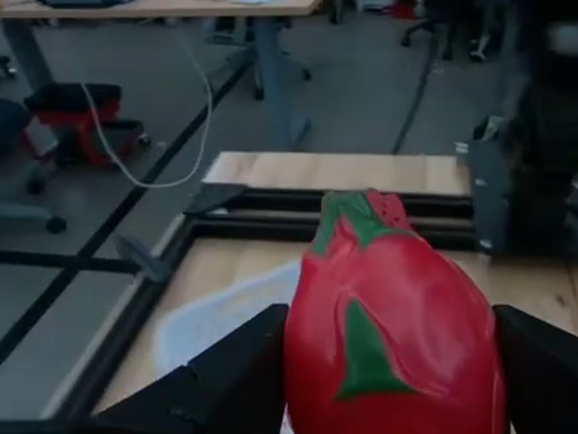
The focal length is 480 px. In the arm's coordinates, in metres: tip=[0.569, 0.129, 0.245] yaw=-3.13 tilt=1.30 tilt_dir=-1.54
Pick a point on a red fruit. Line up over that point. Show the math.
Red fruit: pixel (392, 364)
Going straight down, the gripper lands at: (392, 330)
Gap right in the image ≈ -0.001 m
Gap up in the image ≈ -0.023 m
Image right, in the arm's axes = (cos(yaw), sin(yaw)) = (cos(-3.13), sin(-3.13)) = (-1.000, -0.012)
Image up, in the arm's axes = (-sin(yaw), cos(yaw)) = (0.012, -1.000)
Move = gap right × image right + gap up × image up = -0.001 × (-1.000, -0.012) + (-0.023) × (0.012, -1.000) = (0.001, 0.023) m
New position = tip + move = (0.569, 0.129) + (0.001, 0.023) = (0.570, 0.152) m
Length of the move = √(0.001² + 0.023²) = 0.023 m
Lined up to begin with (within 0.02 m)? 0.023 ≥ 0.02, so no
